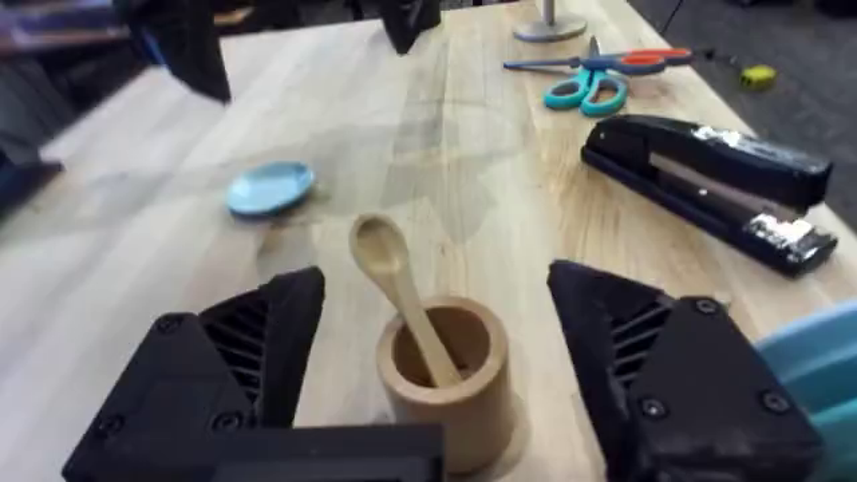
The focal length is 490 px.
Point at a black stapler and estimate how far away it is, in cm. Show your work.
Pixel: (714, 170)
Edges: (695, 222), (742, 134)
Size in the image = √((742 - 695)² + (222 - 134)²) = 100 px
Actual size ≈ 6.2 cm
Distance = focal length × actual size / size in the image = 490 × 6.2 / 100 = 30.4 cm
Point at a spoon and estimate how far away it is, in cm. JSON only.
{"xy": [401, 297], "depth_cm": 22.0}
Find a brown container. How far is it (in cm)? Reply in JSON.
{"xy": [463, 418], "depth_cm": 20.0}
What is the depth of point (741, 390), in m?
0.113
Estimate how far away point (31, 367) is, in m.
0.320
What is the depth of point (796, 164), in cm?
27.3
